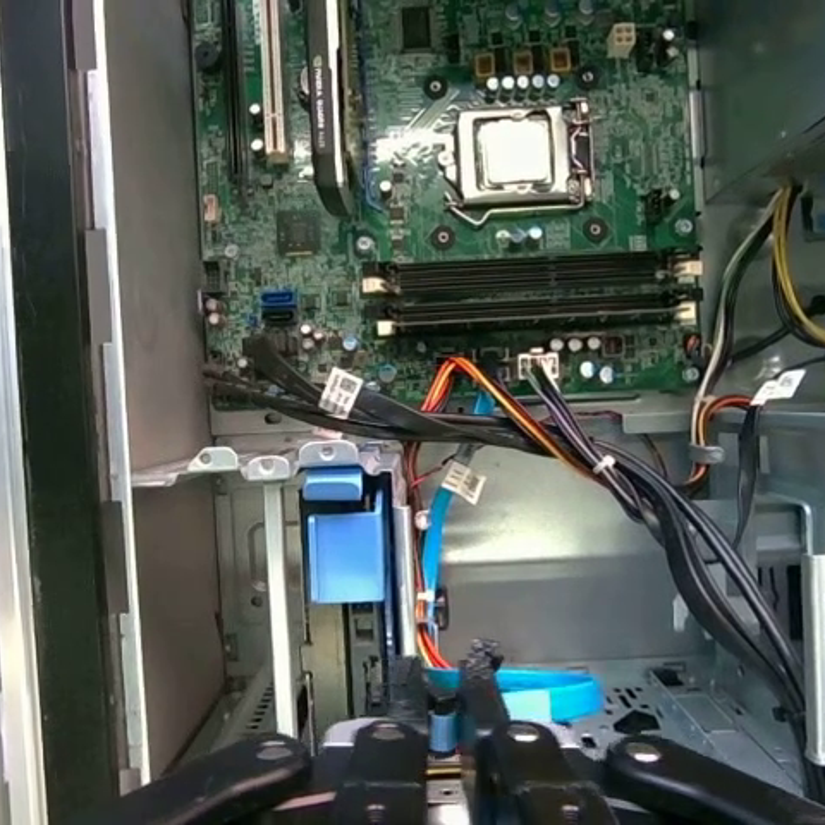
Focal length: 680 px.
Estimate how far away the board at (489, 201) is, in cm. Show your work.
Actual size: about 24.3 cm
Endpoints: (200, 201), (693, 201)
Size in pixels = 693 - 200 = 493 px
Distance = focal length * actual size / size in pixels = 680 * 24.3 / 493 = 33.5 cm
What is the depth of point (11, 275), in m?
0.18
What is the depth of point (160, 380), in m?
0.27
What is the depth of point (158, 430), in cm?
26.5
